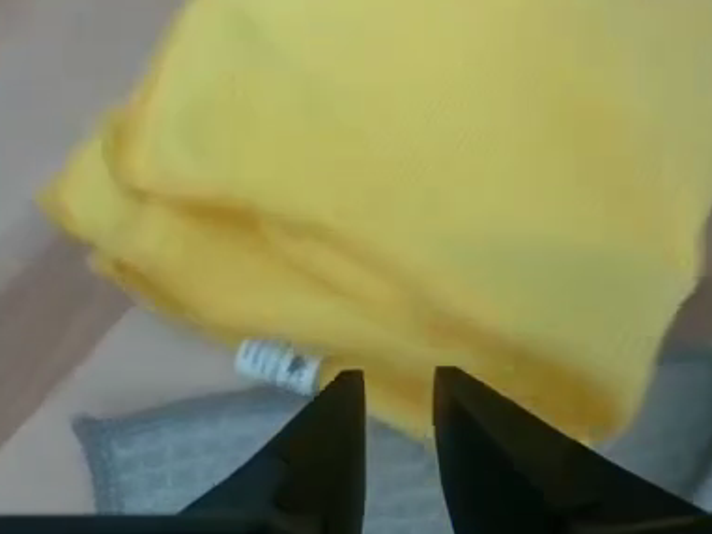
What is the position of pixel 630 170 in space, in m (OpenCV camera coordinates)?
(0.082, -0.029, 0.184)

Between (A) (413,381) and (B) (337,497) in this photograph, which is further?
(A) (413,381)

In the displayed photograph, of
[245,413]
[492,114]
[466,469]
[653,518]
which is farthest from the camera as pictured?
[492,114]

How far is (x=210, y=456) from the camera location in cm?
15.9

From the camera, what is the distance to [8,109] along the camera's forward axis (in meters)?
0.181

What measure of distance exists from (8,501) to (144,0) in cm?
15.3

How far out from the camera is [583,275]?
0.173 metres

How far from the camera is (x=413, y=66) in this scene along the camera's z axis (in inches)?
7.24

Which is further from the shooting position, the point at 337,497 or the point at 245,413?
the point at 245,413

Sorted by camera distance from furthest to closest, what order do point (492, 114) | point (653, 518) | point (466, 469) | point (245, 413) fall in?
1. point (492, 114)
2. point (245, 413)
3. point (466, 469)
4. point (653, 518)

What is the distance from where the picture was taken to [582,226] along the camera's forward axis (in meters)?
0.177

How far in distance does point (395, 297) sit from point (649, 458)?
80 mm

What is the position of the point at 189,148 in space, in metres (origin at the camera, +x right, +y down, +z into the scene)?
(-0.047, -0.033, 0.171)

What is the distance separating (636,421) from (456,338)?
0.173 ft

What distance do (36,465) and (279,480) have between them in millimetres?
124

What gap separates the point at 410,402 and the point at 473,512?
8.2 cm

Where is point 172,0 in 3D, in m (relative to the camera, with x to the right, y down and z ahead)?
(-0.058, -0.084, 0.191)

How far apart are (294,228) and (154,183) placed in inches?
1.59

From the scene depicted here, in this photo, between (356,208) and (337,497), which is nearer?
(337,497)

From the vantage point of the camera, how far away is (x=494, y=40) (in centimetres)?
18.8

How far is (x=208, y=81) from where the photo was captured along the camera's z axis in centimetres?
17.6

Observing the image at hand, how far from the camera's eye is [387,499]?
15.8cm

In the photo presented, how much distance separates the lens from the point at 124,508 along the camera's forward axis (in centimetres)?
15.5
